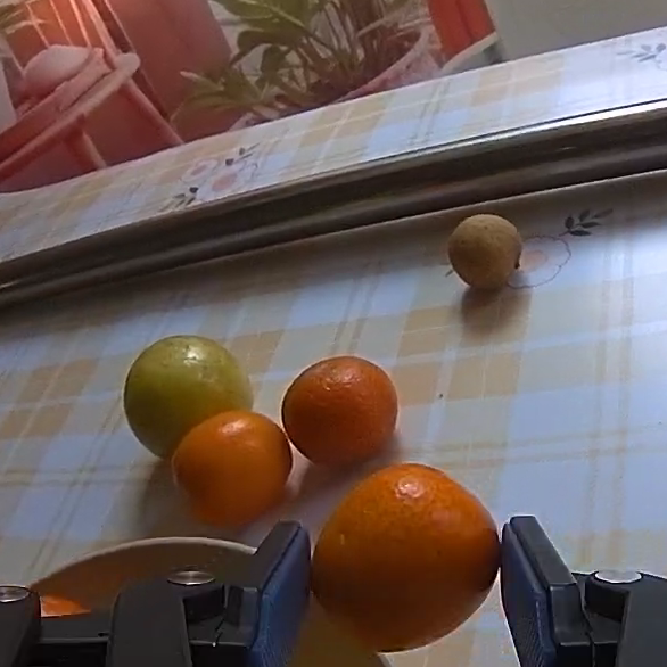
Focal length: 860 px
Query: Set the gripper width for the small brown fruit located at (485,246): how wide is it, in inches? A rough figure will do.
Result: Probably around 1 inch.
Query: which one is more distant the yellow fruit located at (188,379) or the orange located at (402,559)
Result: The yellow fruit is the farther one.
